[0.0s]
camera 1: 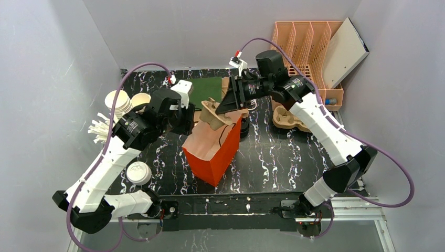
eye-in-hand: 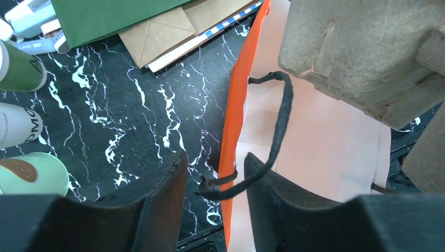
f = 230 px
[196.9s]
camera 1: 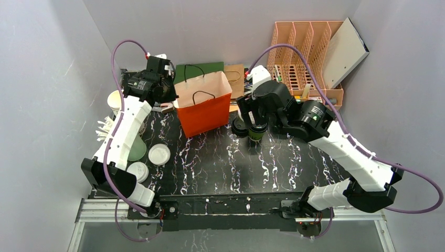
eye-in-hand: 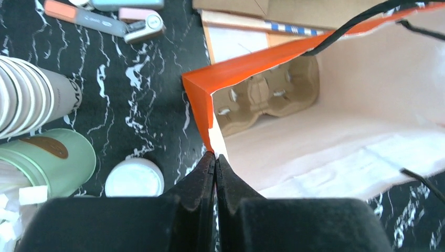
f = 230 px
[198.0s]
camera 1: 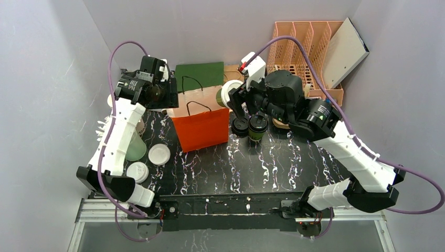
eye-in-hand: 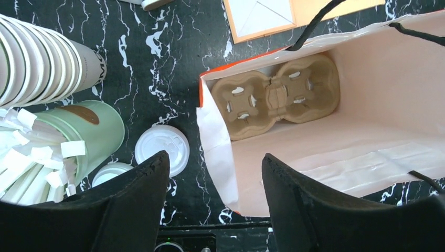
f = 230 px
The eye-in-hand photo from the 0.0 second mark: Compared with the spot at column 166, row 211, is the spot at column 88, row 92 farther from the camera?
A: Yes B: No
A
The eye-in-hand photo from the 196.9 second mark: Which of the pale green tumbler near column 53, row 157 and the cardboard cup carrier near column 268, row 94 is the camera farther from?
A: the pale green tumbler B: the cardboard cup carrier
B
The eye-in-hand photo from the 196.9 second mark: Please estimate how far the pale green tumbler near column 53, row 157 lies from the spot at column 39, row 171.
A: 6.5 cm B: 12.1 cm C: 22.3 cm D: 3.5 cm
D
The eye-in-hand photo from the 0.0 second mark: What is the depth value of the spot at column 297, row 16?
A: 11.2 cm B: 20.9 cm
A
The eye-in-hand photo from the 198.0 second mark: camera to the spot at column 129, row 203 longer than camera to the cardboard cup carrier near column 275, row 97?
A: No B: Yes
A
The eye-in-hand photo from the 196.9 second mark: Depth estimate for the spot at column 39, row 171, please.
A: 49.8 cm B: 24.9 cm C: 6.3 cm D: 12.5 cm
B
